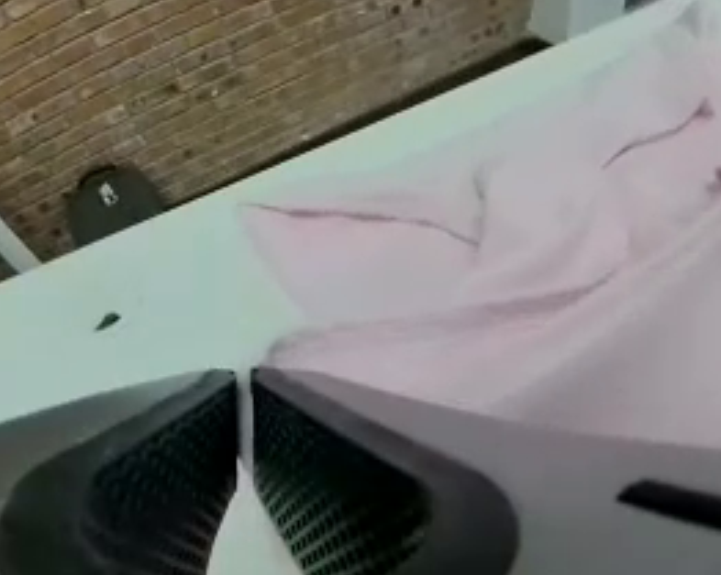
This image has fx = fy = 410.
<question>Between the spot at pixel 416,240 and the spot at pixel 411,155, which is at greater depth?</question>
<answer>the spot at pixel 411,155</answer>
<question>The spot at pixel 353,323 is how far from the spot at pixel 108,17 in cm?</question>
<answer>roughly 108.1 centimeters</answer>
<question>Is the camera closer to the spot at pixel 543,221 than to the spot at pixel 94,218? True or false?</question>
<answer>true</answer>
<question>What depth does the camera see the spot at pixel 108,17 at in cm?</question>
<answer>roughly 77.7 centimeters</answer>
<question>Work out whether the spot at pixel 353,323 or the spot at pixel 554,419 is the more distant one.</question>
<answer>the spot at pixel 353,323</answer>
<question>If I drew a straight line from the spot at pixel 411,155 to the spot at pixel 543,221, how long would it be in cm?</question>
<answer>roughly 11.2 centimeters</answer>
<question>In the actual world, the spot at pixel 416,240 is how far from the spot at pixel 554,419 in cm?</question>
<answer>roughly 12.2 centimeters</answer>
